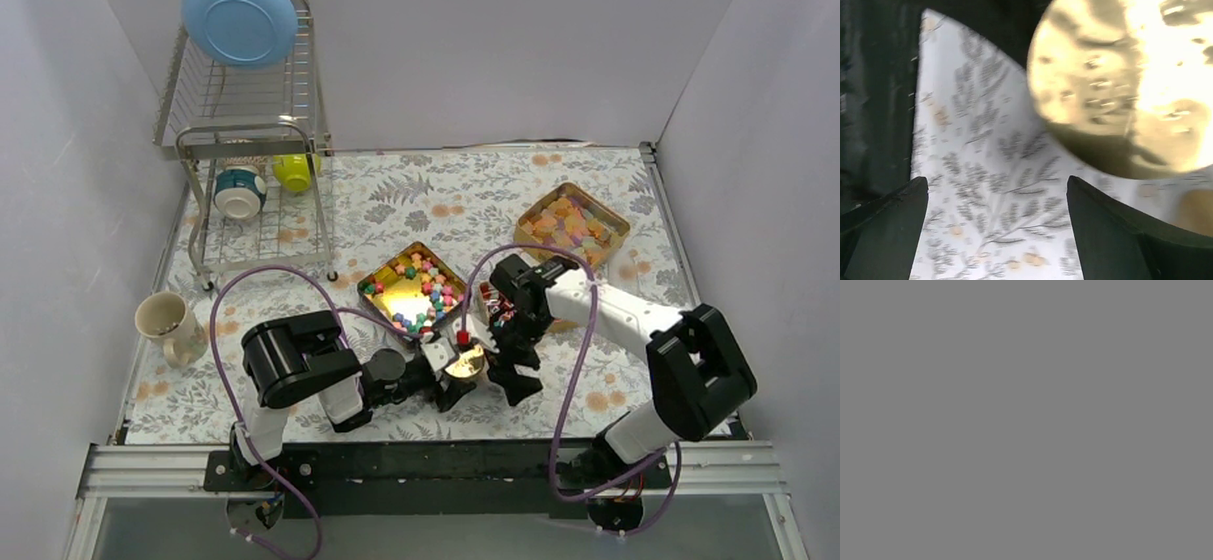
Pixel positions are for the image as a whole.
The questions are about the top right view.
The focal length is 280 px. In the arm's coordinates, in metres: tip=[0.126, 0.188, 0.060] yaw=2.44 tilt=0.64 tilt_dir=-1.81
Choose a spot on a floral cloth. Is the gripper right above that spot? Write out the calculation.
Floral cloth: at (986, 259)
Where the gripper would land: (1021, 154)
Error right in the image ≈ -0.027 m
Error up in the image ≈ -0.098 m
Image right, in the arm's axes = (cos(yaw), sin(yaw)) = (cos(2.44), sin(2.44)) = (-0.764, 0.645)
Image up, in the arm's axes = (-sin(yaw), cos(yaw)) = (-0.645, -0.764)
Move = error right · image right + error up · image up = -0.027 · (-0.764, 0.645) + (-0.098) · (-0.645, -0.764) = (0.084, 0.057) m
Target = tip + move = (0.126, 0.188) + (0.084, 0.057) = (0.210, 0.245) m
Length of the move = √(0.084² + 0.057²) = 0.102 m
Lined up (within 0.02 m)? 0.102 ≥ 0.02, so no
